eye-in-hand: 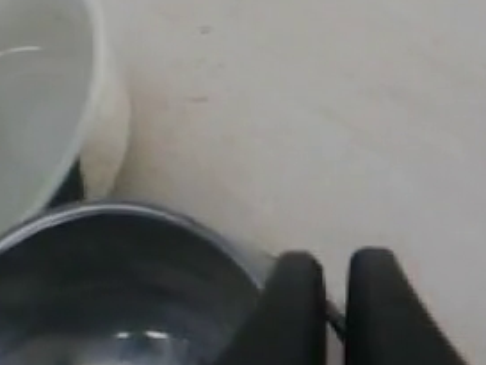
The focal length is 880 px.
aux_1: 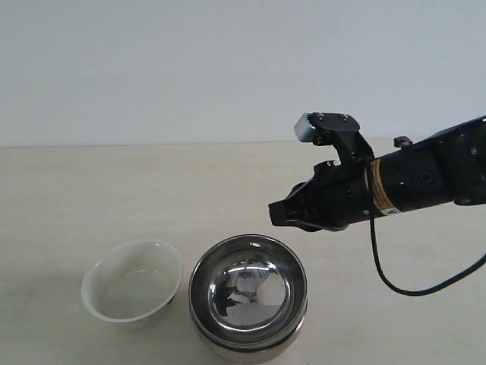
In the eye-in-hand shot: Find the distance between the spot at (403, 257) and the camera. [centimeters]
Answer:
Approximately 25.0 centimeters.
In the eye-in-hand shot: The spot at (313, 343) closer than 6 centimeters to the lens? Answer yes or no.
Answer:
No.
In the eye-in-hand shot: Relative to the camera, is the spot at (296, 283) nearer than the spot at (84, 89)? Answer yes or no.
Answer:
Yes.
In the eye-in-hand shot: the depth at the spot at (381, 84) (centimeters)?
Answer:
Approximately 27.2 centimeters.
